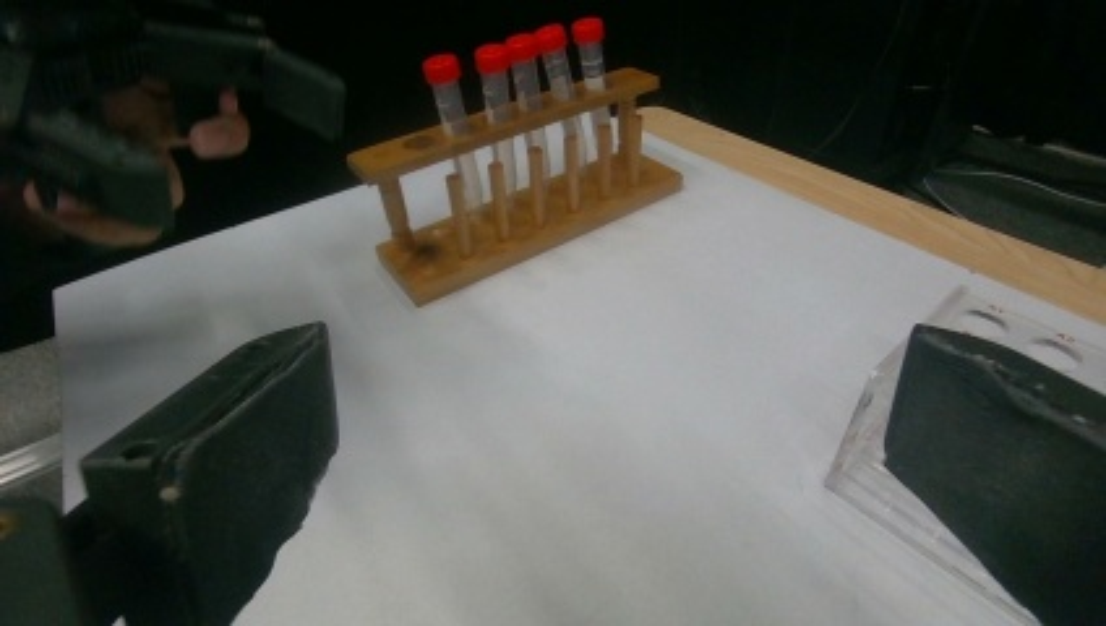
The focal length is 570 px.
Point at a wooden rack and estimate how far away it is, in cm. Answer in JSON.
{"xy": [439, 254], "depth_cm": 39.1}
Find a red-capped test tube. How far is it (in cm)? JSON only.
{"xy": [494, 58], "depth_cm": 35.5}
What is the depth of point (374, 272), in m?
0.407
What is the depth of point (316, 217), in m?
0.473
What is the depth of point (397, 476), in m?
0.274
